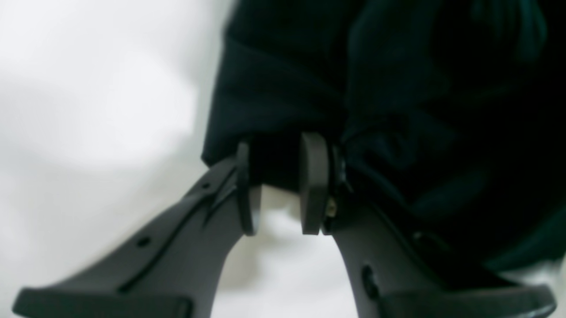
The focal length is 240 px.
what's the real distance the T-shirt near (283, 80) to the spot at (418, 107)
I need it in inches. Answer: About 2.6 inches.
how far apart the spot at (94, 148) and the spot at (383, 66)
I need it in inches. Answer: About 5.2 inches.
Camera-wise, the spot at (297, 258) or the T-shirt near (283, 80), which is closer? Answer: The T-shirt near (283, 80).
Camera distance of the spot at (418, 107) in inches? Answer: About 4.5 inches.
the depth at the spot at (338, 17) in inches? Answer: About 4.1 inches.
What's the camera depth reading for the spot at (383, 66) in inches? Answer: About 4.2 inches.
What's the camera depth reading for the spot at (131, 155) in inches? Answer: About 4.1 inches.
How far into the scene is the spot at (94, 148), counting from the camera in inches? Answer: About 4.0 inches.
